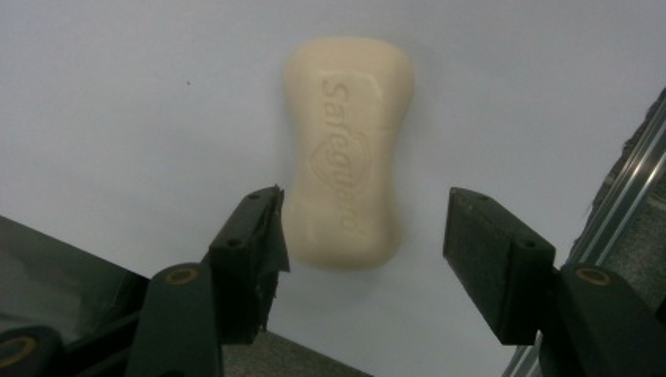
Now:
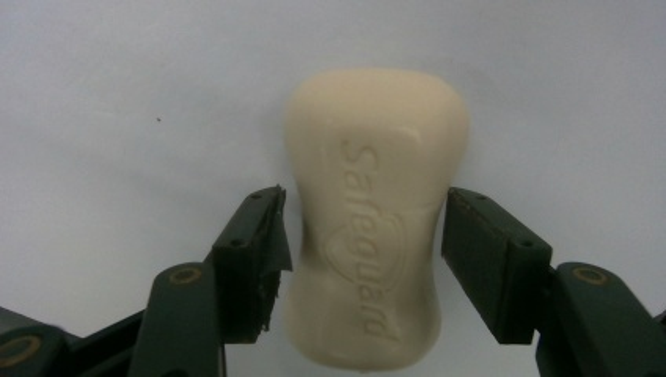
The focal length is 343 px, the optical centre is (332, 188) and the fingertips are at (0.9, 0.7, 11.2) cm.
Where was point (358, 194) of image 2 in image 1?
[335, 119]
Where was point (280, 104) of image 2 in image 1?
[280, 69]
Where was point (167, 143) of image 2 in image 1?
[194, 102]
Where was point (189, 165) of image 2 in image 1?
[210, 119]
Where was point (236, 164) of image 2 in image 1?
[246, 116]
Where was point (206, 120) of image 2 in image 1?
[225, 82]
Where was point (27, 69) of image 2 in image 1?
[92, 46]
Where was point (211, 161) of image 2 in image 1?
[227, 114]
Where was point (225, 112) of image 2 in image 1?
[239, 76]
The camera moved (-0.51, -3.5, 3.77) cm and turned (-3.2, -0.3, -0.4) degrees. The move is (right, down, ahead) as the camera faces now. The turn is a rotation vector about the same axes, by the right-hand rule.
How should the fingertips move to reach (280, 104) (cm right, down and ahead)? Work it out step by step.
Same point in image 1: (280, 69)
Lens distortion: small
With the camera's turn undone = (280, 69) rotated by (3.2, 0.3, 0.4) degrees = (282, 47)
Parallax in y = 47 - 104 = -57 px
Pixels from centre = 47 - 188 = -141 px
Depth = (focal length × move down - pixels from centre × move ahead) / parallax = (343 × (-3.5) - (-141) × 3.77) / (-57) = (-1200.5 - (-531.57)) / (-57) = -668.93 / (-57) = 11.7 cm
Right of the camera = (x - centre x) × depth / focal length = (280 - 332) × 11.7 / 343 = -1.8 cm
Down from the camera = (y - centre y) × depth / focal length = (104 - 188) × 11.7 / 343 = -2.9 cm
From the fingertips = (right, down, depth) - fingertips = (-1.8, -2.9, 11.7) - (0.9, 0.7, 11.2) = (-2.7, -3.6, 0.5) cm
Between the fingers? no
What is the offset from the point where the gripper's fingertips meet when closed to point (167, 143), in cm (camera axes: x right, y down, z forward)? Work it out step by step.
Same point in image 1: (194, 102)
Lens distortion: small
With the camera's turn undone = (194, 102) rotated by (3.2, 0.3, 0.4) degrees = (195, 81)
Parallax in y = 81 - 143 = -62 px
Pixels from centre = 81 - 188 = -107 px
Depth = (focal length × move down - pixels from centre × move ahead) / parallax = (343 × (-3.5) - (-107) × 3.77) / (-62) = (-1200.5 - (-403.39)) / (-62) = -797.11 / (-62) = 12.9 cm
Right of the camera = (x - centre x) × depth / focal length = (167 - 332) × 12.9 / 343 = -6.2 cm
Down from the camera = (y - centre y) × depth / focal length = (143 - 188) × 12.9 / 343 = -1.7 cm
From the fingertips = (right, down, depth) - fingertips = (-6.2, -1.7, 12.9) - (0.9, 0.7, 11.2) = (-7.1, -2.4, 1.7) cm
Between the fingers? no
